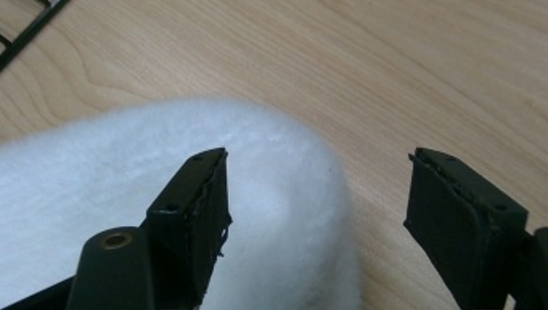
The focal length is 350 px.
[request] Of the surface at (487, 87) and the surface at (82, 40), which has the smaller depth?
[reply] the surface at (487, 87)
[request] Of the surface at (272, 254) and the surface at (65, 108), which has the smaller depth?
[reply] the surface at (272, 254)
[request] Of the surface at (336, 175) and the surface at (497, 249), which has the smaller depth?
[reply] the surface at (497, 249)
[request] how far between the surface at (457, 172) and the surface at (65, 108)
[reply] approx. 18.7 centimetres
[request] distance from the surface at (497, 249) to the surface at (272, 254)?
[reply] approx. 9.9 centimetres
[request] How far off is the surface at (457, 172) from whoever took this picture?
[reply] approx. 8.1 centimetres
